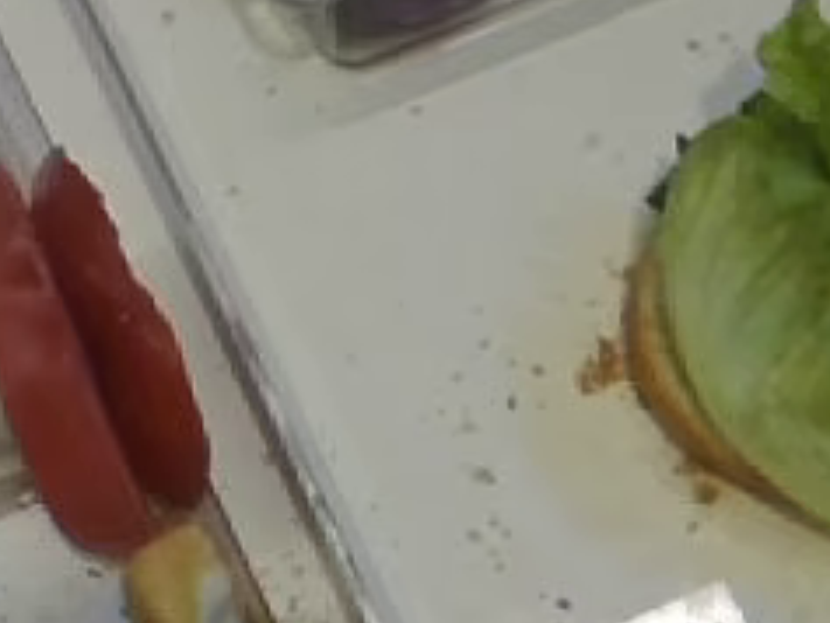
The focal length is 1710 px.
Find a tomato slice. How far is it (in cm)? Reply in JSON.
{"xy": [131, 344], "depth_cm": 33.1}
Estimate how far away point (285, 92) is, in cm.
41.9
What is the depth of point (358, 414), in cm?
38.7
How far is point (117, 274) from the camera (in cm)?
33.3
